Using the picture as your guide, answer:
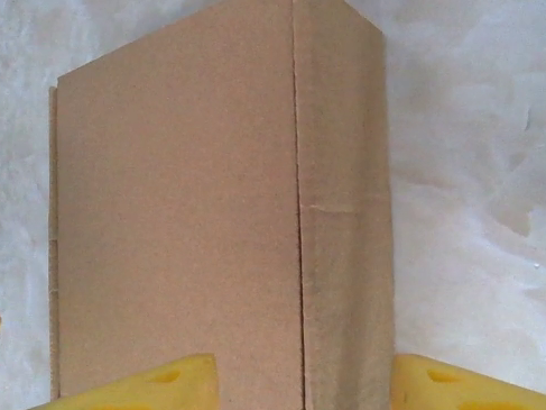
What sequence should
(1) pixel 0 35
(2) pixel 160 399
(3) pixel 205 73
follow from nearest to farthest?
1. (2) pixel 160 399
2. (3) pixel 205 73
3. (1) pixel 0 35

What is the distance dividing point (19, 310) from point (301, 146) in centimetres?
33.3

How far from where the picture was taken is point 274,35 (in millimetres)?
130

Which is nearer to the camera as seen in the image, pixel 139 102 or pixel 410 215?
pixel 410 215

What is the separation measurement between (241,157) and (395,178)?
2.24 inches

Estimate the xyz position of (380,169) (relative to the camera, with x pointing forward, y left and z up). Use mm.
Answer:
(152, -38, 12)

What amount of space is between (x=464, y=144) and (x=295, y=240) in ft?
0.217

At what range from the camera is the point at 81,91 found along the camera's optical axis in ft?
0.659

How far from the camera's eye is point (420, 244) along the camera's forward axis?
0.491 feet

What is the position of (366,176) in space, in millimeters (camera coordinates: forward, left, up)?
(144, -31, 9)

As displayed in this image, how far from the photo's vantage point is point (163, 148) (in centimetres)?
16.3

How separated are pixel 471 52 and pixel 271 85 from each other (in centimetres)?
6.7

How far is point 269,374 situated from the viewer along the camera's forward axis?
0.420 ft

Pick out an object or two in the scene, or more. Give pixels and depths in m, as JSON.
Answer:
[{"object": "box", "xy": [190, 238], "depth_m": 0.152}]

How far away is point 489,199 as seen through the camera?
135 mm

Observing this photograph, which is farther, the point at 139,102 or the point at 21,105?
the point at 21,105

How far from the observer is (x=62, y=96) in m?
0.212

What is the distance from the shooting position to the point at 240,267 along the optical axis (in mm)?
137
